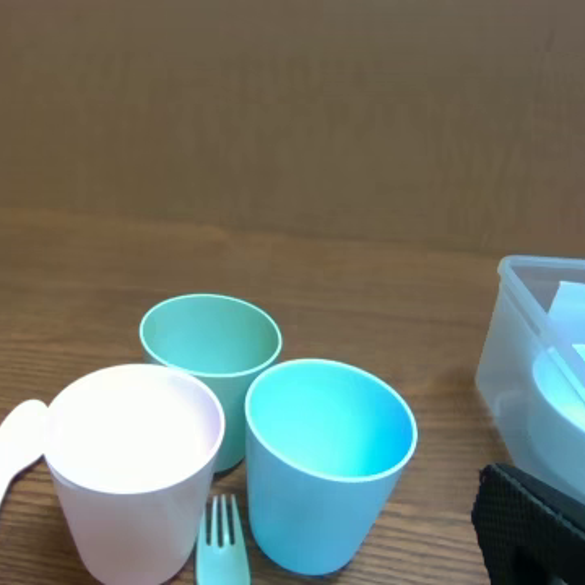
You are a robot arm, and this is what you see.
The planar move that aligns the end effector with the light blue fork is 0.1 cm to the right and 15.6 cm down.
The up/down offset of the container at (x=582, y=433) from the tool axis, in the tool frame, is 9.6 cm down.
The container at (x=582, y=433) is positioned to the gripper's right.
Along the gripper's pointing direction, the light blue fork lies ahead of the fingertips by 10.1 cm.
